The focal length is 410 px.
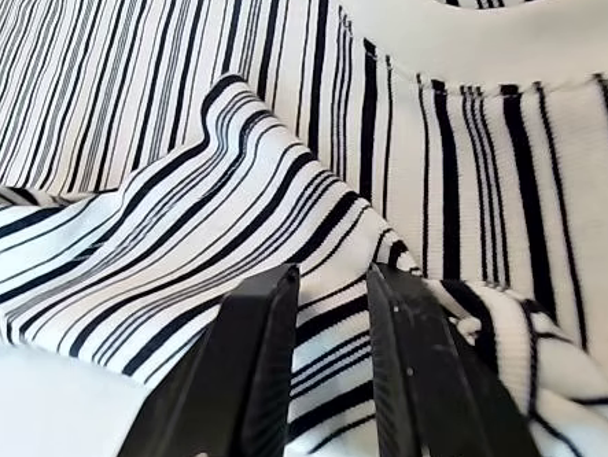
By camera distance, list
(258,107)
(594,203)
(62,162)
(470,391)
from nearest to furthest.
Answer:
(470,391)
(594,203)
(258,107)
(62,162)

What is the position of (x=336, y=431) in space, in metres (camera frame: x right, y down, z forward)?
(0.008, 0.047, 0.094)

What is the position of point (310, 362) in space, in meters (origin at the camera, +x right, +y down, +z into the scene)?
(0.002, 0.034, 0.103)

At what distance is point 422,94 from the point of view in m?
0.122

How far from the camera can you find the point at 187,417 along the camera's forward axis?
0.189 ft

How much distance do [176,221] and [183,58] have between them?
0.268 ft

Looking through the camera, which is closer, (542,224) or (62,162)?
(542,224)

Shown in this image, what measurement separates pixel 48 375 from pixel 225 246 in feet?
0.288

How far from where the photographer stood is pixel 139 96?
0.193 m

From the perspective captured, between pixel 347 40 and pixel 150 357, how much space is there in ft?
0.385

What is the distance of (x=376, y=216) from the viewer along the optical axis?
0.370 ft

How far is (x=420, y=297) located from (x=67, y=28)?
0.260m

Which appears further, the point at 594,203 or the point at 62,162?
the point at 62,162

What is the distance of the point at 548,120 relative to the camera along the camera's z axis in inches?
3.91

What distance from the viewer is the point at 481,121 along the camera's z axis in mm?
109

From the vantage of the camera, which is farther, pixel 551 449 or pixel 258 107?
pixel 258 107

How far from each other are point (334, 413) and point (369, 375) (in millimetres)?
12

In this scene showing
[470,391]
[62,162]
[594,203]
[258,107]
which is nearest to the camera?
[470,391]

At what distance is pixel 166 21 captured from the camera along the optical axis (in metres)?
0.204

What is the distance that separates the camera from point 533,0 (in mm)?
109

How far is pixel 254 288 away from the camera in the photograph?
0.269 feet

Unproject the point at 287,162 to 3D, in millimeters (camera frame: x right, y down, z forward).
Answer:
(-5, -20, 130)

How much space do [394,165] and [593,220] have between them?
0.052 m
